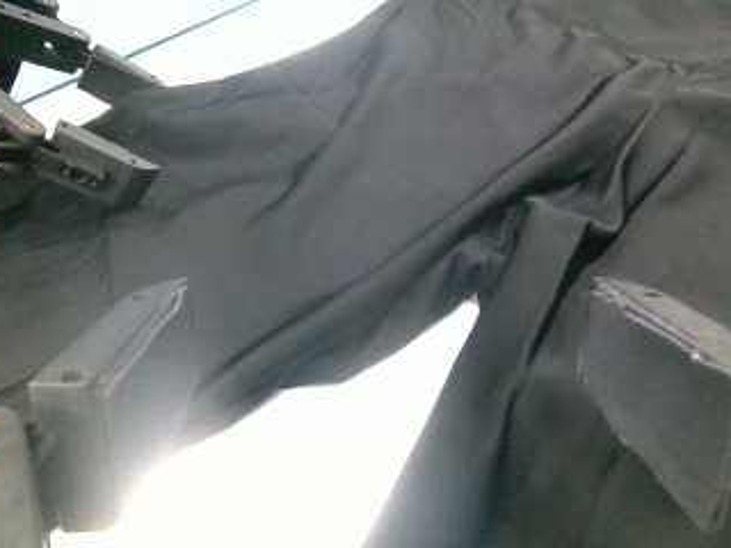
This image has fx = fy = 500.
Prompt: Guess how far pixel (209, 350) is from the lens. In cm, please.
Response: It's about 17.0 cm away.

Prompt: Guess how far pixel (581, 498) is from the lens. In cm, please.
Response: It's about 13.3 cm away.

Prompt: Guess how far pixel (7, 126) is from the lens. In cm, please.
Response: It's about 16.1 cm away.

